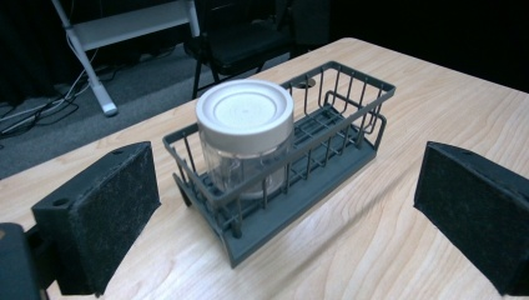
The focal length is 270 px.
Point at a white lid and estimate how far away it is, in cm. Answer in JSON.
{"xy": [245, 108], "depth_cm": 22.3}
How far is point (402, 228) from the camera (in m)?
0.278
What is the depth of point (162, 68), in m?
1.950
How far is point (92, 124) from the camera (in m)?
1.470
